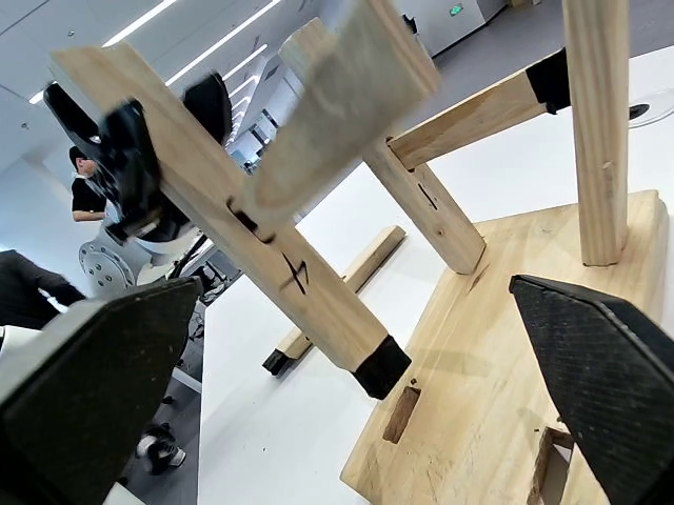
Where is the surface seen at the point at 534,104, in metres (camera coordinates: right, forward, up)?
(0.096, 0.169, 0.086)

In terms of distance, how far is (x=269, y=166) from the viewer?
14.3 centimetres

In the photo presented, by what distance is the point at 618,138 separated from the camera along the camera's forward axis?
14.7 cm

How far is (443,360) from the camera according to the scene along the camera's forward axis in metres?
0.213

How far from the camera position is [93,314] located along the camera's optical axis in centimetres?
6.1

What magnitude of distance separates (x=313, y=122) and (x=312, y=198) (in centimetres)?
3.5

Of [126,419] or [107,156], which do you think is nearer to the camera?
[126,419]

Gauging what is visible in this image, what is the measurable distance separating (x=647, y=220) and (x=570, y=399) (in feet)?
0.578

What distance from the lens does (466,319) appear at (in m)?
0.225

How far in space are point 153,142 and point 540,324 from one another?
0.624ft

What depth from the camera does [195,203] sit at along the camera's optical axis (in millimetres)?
170

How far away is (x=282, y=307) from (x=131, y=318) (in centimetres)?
11.8

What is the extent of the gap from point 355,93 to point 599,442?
114mm

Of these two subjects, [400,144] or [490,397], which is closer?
[490,397]

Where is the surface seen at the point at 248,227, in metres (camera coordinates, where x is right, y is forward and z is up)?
(-0.057, 0.178, 0.022)

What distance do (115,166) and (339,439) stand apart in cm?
23.8

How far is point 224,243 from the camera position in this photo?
0.175 m

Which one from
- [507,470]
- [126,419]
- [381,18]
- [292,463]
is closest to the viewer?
[126,419]

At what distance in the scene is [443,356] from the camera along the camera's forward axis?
0.215 metres

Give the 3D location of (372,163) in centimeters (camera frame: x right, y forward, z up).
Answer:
(1.6, 23.7, 7.7)

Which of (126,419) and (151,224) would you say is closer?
(126,419)

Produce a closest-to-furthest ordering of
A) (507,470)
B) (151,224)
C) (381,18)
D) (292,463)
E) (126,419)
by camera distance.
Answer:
1. (126,419)
2. (381,18)
3. (507,470)
4. (151,224)
5. (292,463)

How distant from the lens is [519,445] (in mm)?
149
